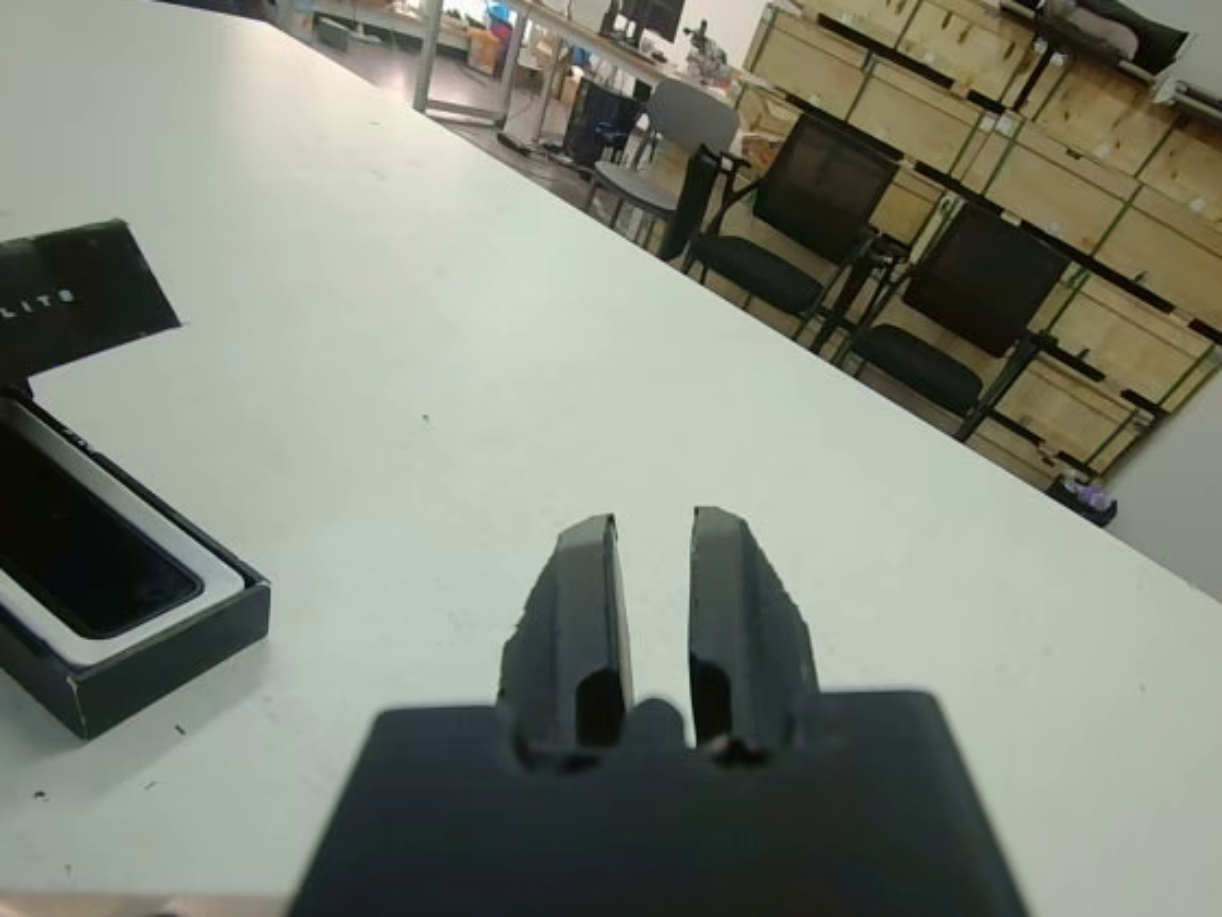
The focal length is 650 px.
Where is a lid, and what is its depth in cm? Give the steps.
Position in the image: (38, 302)
Edges: (37, 237), (64, 363)
Span in pixels = sqrt((64 - 37)^2 + (363 - 237)^2) = 129 px
True span: about 2.8 cm
Depth = focal length * true span / span in pixels = 650 * 2.8 / 129 = 14.1 cm
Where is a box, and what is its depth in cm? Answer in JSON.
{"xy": [94, 594], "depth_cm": 15.3}
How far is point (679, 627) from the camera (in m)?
0.259
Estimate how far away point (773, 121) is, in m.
2.910
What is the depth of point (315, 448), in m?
0.252
